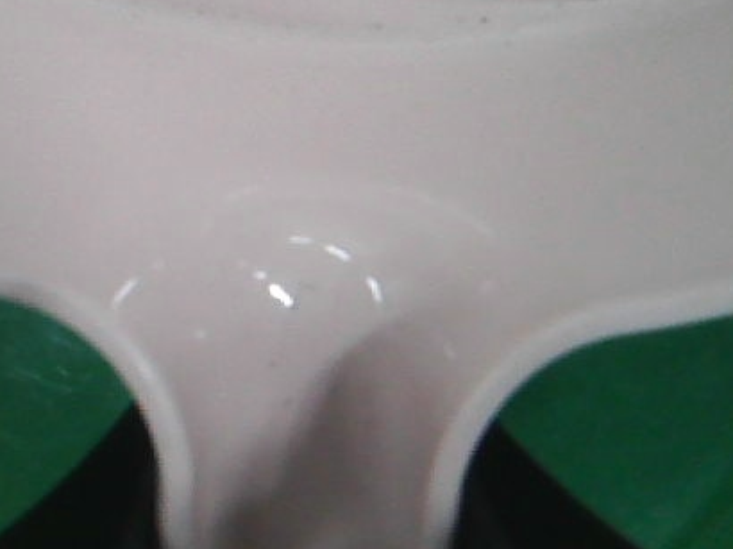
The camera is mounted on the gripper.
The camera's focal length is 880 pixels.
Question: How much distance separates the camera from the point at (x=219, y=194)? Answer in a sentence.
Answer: It's 11.8 centimetres away.

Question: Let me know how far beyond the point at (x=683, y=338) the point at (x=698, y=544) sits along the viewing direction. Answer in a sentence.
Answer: The point at (x=698, y=544) is 2.7 centimetres farther back.

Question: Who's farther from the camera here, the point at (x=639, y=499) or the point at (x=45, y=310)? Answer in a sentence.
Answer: The point at (x=639, y=499) is the farther one.

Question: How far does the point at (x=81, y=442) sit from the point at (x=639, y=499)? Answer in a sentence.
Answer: My estimate is 11.4 centimetres.

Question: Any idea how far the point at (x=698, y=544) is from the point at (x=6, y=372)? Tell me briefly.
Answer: Somewhere around 14.8 centimetres.

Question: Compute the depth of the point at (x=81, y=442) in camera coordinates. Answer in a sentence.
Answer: It's roughly 18.0 centimetres from the lens.

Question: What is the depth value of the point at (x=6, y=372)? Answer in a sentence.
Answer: I'd say 17.6 centimetres.

